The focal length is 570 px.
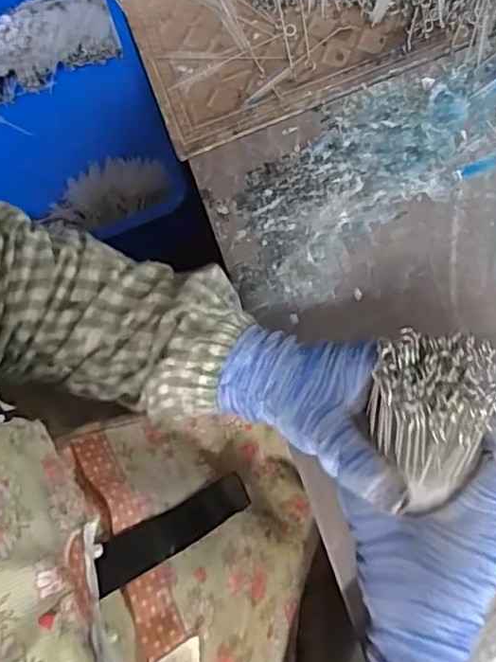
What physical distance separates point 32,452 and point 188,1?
0.420 m

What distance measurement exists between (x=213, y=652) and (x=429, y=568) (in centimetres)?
13.7

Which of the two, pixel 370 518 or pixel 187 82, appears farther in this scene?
pixel 187 82

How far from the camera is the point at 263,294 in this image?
0.464 meters

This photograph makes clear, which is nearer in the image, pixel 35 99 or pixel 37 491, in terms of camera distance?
pixel 37 491

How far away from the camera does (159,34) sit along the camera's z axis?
0.520 m

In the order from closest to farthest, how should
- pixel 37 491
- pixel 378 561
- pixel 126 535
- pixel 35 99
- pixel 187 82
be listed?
pixel 37 491, pixel 378 561, pixel 126 535, pixel 187 82, pixel 35 99

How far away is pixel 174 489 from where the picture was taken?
426 millimetres

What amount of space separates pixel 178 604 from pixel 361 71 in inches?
16.12

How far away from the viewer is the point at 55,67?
1.110m

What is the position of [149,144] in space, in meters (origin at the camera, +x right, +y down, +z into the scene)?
(-0.164, -0.317, 0.951)

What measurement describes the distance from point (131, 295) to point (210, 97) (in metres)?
0.211

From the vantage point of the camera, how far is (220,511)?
43.6 cm

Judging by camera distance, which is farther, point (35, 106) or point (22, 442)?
point (35, 106)

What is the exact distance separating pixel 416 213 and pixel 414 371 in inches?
7.64

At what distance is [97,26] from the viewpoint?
3.411 ft

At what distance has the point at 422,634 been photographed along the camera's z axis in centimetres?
33.5

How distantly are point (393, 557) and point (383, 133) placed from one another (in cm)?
31.2

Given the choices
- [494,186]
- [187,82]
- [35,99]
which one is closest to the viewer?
[494,186]

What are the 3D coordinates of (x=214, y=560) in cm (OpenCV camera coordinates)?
(-1.5, 13.3, 41.4)

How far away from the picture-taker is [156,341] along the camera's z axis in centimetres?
38.2

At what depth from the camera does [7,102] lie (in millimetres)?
1144

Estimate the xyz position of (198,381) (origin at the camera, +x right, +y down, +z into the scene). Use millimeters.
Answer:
(-28, 25, 389)
